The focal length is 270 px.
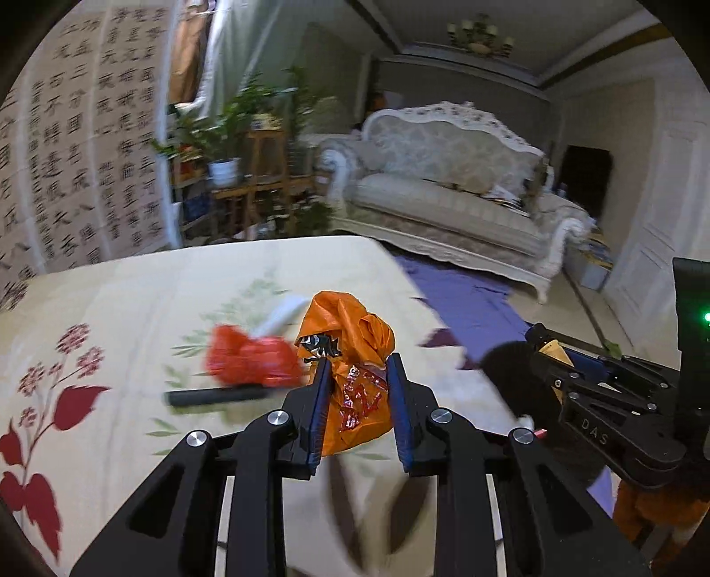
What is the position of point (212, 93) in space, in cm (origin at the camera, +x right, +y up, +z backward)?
(-76.1, 106.4, -96.0)

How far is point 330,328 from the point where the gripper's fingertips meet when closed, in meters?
0.025

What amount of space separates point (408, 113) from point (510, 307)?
5.858ft

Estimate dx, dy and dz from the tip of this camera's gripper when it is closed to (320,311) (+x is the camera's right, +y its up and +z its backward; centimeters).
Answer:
(-2.0, 2.8, -1.4)

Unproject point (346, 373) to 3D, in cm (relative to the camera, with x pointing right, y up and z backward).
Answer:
(-0.6, -3.5, -12.5)

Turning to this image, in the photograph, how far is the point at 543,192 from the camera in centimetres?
159.3

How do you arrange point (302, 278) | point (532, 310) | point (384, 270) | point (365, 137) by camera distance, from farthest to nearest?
point (365, 137) > point (532, 310) > point (384, 270) > point (302, 278)

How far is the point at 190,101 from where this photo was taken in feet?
3.146

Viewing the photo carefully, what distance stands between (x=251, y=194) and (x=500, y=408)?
134.7cm

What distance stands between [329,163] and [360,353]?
68.63 inches

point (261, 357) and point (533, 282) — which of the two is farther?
point (533, 282)

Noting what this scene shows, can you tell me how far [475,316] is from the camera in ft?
4.434

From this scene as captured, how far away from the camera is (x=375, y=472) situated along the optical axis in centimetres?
16.3

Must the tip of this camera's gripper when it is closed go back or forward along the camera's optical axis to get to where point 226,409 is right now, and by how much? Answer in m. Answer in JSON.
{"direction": "forward", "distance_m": 0.054}

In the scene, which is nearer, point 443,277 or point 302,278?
point 302,278

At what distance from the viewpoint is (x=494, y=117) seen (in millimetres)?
1742

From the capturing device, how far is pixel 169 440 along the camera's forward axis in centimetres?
14.9

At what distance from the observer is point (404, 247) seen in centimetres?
173.1

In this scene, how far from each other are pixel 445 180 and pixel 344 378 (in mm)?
2156

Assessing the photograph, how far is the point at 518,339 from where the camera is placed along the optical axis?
1.245 meters

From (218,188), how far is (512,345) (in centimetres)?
132.8

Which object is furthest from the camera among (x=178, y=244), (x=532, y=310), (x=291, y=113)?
(x=532, y=310)

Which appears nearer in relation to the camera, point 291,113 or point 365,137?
point 291,113

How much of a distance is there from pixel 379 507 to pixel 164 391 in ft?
0.637

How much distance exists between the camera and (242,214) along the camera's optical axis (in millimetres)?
1405

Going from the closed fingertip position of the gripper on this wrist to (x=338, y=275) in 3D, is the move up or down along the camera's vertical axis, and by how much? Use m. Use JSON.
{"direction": "up", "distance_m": 0.065}

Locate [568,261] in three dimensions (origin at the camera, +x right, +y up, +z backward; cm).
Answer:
(216.5, 38.5, -217.9)
